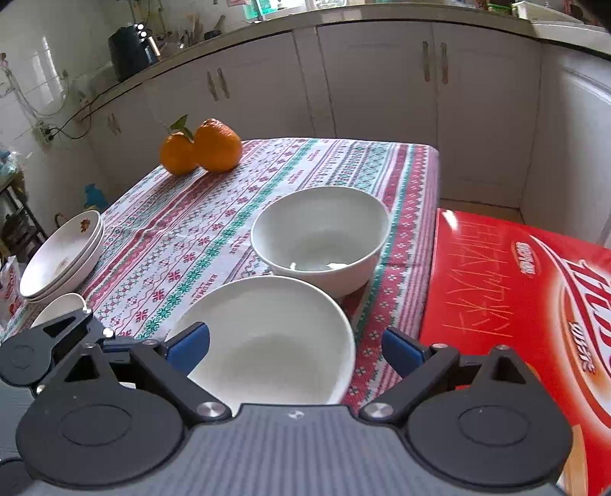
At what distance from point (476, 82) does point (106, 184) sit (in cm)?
212.6

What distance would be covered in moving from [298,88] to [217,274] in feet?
2.928

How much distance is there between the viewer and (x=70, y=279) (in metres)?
0.274

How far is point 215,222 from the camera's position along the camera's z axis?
0.343 metres

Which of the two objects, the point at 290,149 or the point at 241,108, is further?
the point at 241,108

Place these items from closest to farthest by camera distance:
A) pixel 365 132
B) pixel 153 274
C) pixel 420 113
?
pixel 153 274 → pixel 420 113 → pixel 365 132

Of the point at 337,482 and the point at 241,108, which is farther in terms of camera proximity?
the point at 241,108

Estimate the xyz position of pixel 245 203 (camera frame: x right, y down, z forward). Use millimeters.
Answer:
(-65, -76, 359)

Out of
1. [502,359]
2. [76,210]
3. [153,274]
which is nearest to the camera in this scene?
[502,359]

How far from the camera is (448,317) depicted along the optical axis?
19.8 cm

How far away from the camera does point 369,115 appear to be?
87.5cm

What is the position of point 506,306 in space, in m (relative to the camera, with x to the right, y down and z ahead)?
(0.176, 0.037, 0.187)

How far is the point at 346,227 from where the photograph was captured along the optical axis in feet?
0.797

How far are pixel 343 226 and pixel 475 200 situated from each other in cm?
95.9

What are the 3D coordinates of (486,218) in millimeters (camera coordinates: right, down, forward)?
(214, -49, 264)

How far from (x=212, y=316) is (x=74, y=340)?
0.095 metres

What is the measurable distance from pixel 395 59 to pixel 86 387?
3.285 ft

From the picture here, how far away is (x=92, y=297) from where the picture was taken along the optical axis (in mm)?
288

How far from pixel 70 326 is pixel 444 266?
0.971ft

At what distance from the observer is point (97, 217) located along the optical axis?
13.72 inches

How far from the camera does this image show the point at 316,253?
26.4 centimetres

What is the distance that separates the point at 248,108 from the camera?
101.7 cm
